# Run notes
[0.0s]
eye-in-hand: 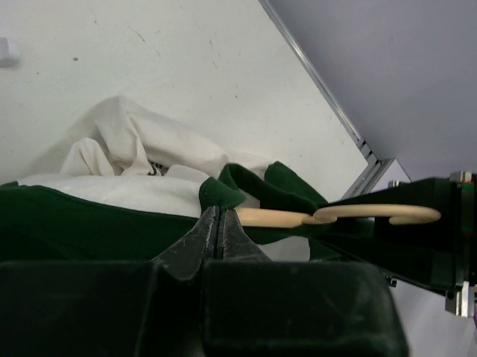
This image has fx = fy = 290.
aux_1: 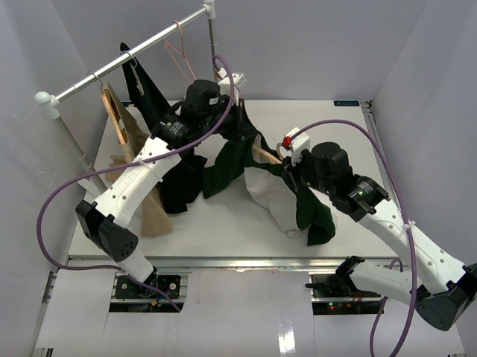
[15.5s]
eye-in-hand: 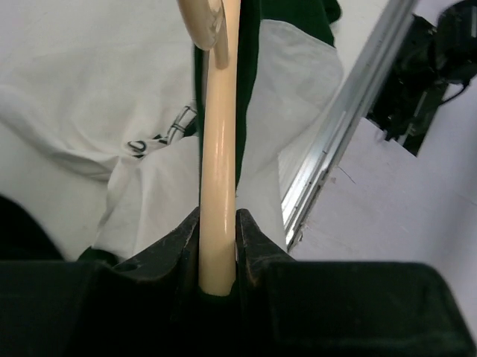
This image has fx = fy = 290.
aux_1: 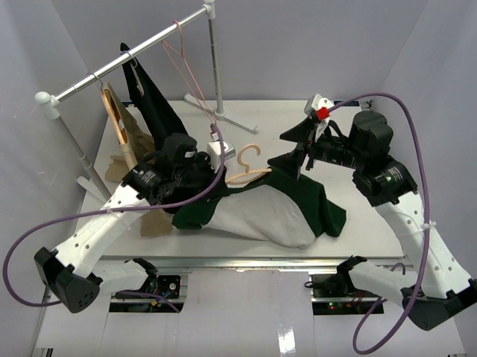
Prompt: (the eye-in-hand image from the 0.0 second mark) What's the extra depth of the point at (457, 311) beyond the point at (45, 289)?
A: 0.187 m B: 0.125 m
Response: B

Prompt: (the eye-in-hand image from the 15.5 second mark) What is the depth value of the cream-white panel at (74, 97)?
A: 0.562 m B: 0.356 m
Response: B

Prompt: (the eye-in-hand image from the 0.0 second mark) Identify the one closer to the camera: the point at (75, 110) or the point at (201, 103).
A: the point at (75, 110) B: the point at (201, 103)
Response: A

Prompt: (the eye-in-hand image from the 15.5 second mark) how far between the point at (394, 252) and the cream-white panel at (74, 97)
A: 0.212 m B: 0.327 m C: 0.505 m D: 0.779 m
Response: C

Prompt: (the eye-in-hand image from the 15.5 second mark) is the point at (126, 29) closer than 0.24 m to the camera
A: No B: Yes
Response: A

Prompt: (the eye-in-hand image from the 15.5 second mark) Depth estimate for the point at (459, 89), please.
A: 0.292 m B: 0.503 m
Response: B

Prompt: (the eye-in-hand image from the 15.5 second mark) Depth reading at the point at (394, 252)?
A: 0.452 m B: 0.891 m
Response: A

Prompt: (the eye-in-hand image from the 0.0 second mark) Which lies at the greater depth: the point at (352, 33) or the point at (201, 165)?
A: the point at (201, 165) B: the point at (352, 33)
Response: B

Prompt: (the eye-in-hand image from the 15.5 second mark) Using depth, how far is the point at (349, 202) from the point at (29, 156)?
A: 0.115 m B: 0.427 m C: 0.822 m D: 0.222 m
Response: B

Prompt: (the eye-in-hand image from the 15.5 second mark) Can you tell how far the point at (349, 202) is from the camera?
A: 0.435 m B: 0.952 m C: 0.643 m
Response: A

